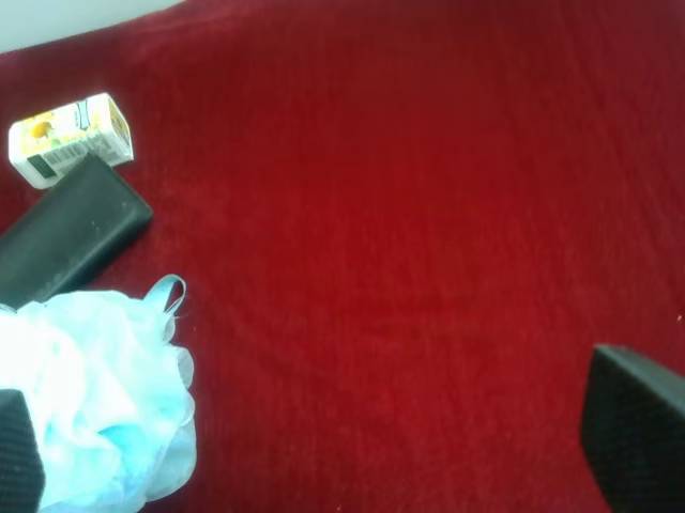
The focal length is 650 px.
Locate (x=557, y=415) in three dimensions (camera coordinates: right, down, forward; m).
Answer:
(0.113, 0.079, 0.359)

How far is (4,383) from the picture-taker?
0.962 feet

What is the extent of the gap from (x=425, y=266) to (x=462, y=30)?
22.6cm

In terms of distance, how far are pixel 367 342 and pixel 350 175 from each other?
0.438ft

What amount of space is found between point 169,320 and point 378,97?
0.816 ft

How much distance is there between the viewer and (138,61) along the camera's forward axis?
1.896 ft

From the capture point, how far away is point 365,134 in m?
0.491

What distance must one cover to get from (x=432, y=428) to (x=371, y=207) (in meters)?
0.161

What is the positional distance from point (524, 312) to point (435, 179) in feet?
0.390

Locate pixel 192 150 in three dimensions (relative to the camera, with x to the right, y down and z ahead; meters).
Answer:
(-0.122, -0.093, 0.510)

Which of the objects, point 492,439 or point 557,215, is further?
point 557,215

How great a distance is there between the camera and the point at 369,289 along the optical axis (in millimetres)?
419

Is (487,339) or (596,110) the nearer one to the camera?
(487,339)

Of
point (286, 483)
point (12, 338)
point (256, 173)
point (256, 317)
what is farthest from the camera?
point (256, 173)

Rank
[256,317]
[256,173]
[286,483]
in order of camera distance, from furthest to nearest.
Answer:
[256,173] → [256,317] → [286,483]

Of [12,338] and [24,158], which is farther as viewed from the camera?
[24,158]

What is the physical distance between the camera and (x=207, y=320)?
42.6 cm

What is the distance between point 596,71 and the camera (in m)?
0.487

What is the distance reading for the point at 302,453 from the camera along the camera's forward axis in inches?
14.55

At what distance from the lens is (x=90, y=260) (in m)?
0.444

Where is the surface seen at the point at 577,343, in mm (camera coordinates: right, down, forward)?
(131, 42, 379)

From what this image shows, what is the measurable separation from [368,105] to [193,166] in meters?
0.142

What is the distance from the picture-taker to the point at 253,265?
44.3 cm
